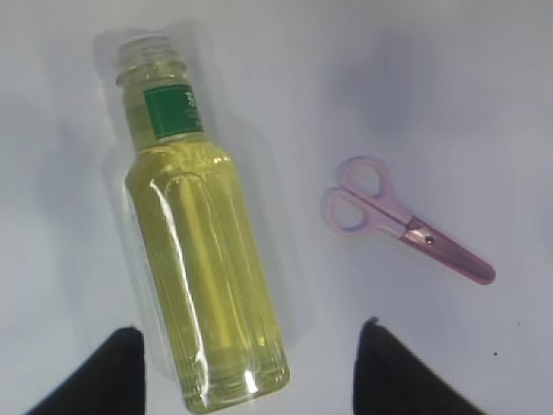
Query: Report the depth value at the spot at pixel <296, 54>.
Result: Somewhere near 38 centimeters.
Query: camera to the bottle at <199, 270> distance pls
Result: Roughly 30 centimeters.
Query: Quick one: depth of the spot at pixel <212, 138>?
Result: 36 centimeters from the camera.
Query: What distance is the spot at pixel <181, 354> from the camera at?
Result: It's 30 centimeters away.
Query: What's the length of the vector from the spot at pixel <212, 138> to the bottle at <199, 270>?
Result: Roughly 10 centimeters.
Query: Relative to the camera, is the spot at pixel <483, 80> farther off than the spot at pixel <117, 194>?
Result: yes
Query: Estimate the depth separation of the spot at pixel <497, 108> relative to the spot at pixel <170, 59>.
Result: Something like 9 centimeters.
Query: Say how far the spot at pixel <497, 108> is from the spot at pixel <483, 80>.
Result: Looks like 2 centimeters.
